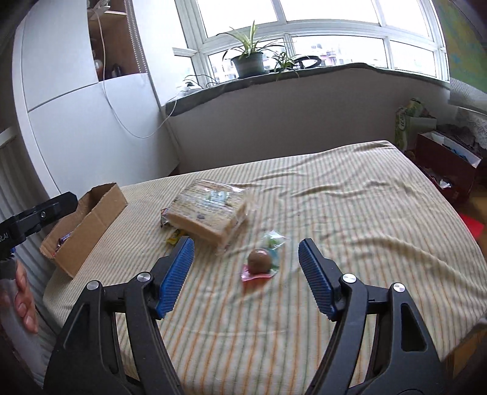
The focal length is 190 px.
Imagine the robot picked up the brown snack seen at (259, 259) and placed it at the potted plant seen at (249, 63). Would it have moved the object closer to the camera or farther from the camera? farther
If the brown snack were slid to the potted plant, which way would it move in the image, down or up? up
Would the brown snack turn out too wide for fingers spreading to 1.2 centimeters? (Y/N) Y
